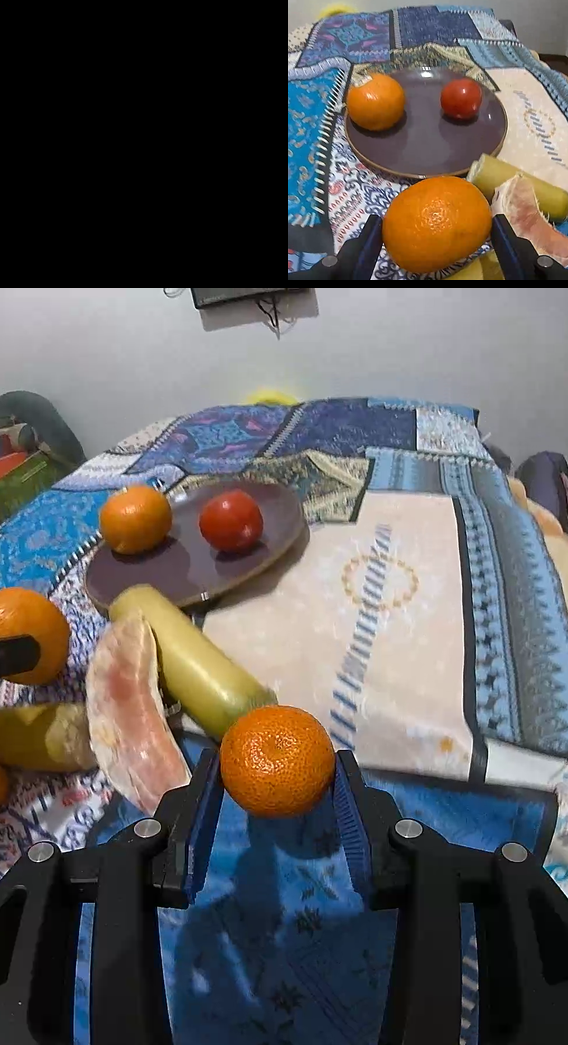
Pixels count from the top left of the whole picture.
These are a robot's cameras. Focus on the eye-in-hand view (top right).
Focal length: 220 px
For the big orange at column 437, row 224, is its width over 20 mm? yes
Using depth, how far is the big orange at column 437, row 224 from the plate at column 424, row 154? ~141 mm
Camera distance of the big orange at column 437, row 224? ~96 mm
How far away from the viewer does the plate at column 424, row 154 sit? ~232 mm
